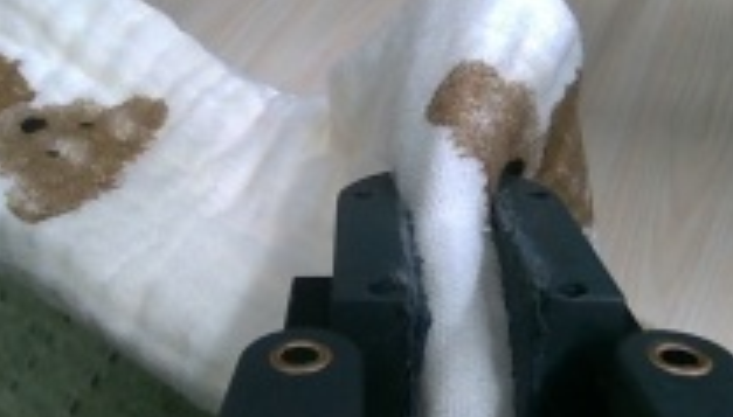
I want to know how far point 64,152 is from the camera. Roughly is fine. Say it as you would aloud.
Twelve centimetres.
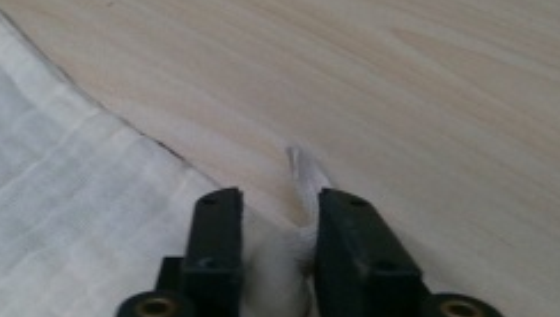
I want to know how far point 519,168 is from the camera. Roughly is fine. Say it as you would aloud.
Thirteen centimetres.
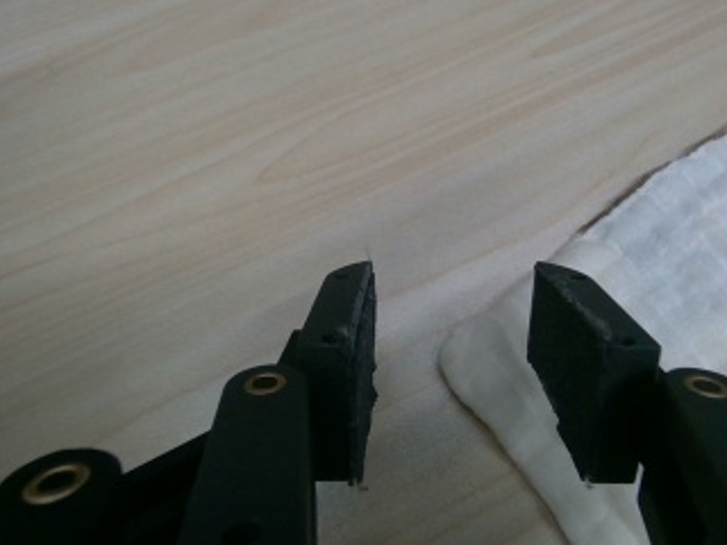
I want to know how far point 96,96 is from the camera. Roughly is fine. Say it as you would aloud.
Seventeen centimetres.
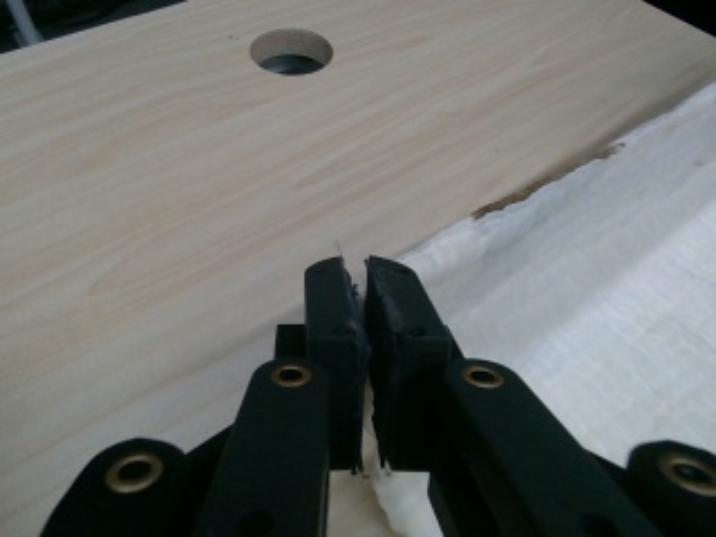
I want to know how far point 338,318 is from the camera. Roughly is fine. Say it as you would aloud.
Nine centimetres.
